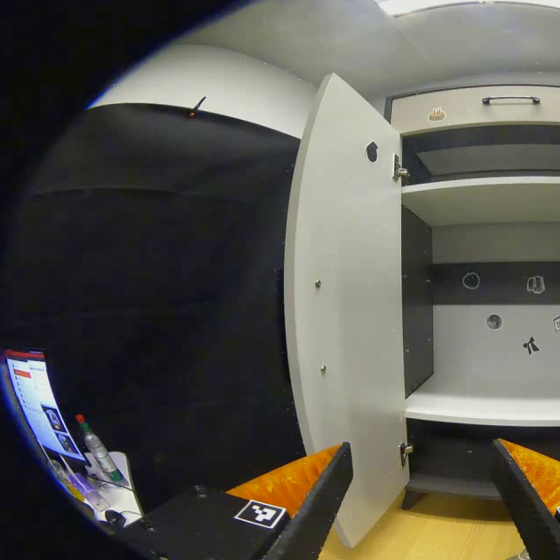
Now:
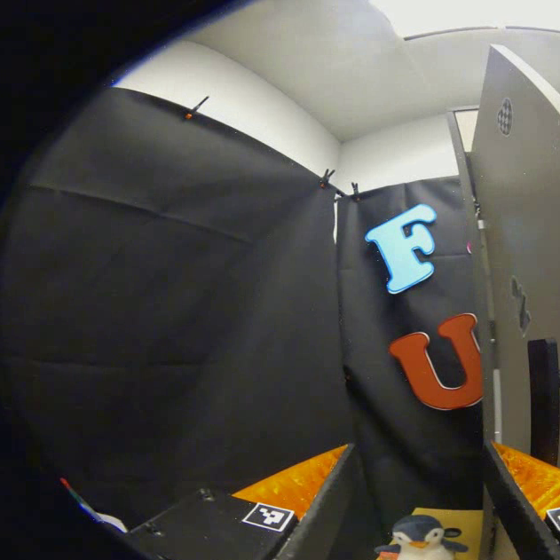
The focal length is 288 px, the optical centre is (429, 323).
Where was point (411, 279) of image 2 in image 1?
hidden
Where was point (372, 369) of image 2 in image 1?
hidden
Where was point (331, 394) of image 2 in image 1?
hidden
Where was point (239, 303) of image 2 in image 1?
[246, 252]
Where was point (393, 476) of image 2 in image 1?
hidden
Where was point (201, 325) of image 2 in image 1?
[215, 271]
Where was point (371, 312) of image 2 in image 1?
hidden
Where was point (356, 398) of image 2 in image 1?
hidden
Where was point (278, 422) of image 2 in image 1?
[273, 347]
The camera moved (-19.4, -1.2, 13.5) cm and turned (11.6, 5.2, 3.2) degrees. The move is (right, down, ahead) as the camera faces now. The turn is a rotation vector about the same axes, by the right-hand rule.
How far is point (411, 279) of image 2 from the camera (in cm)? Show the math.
In image 1: hidden, so can't triangulate
Depth: about 101.2 cm
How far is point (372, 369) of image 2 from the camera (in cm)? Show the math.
In image 1: hidden, so can't triangulate
Depth: about 101.7 cm
